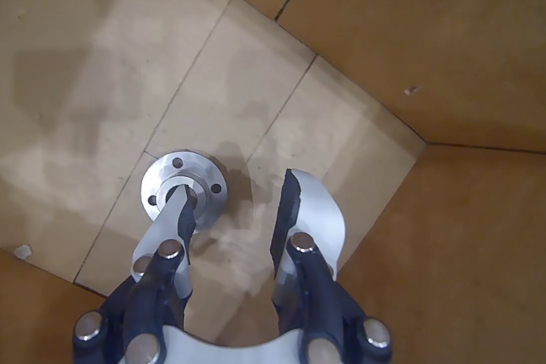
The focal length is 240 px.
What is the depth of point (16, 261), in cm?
15.2
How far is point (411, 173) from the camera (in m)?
0.17
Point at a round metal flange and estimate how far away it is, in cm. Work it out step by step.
Location: (182, 167)
Edges: (143, 177), (226, 201)
Size in pixels = sqrt((226 - 143)^2 + (201 - 177)^2) = 86 px
Real size: about 5.4 cm
Distance from the camera = focal length * real size / size in pixels = 240 * 5.4 / 86 = 15.1 cm
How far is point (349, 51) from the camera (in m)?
0.13
